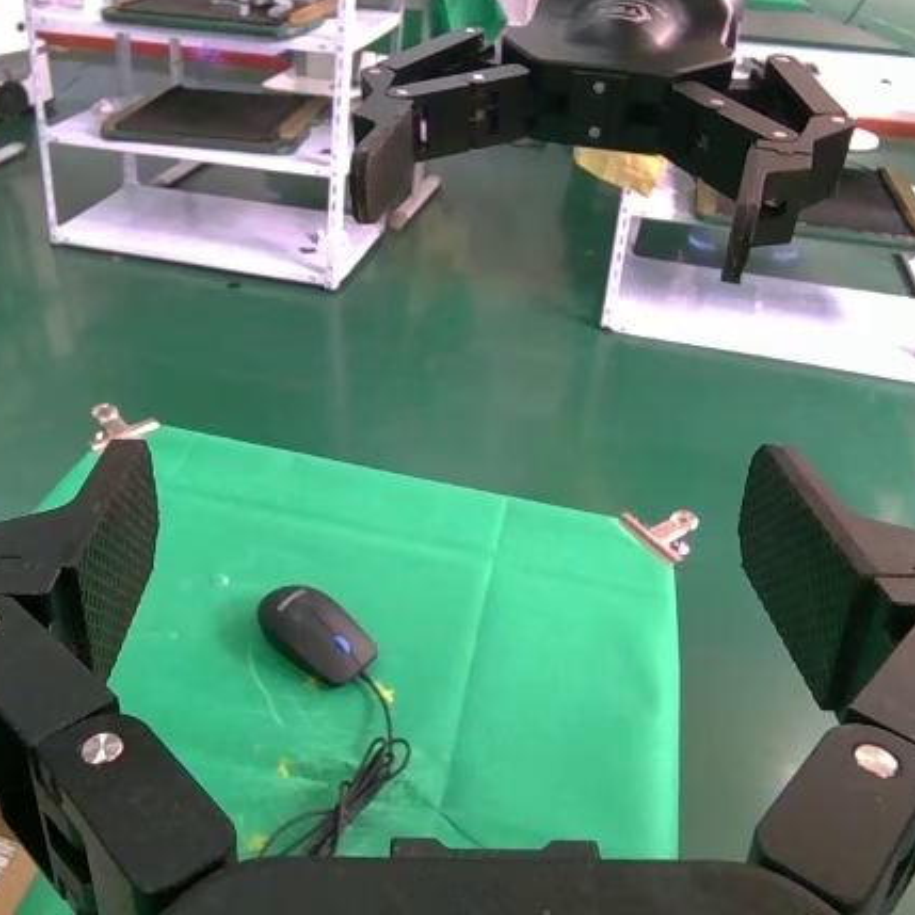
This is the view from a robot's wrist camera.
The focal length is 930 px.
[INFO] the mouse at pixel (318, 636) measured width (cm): 5
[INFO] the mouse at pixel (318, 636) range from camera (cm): 69
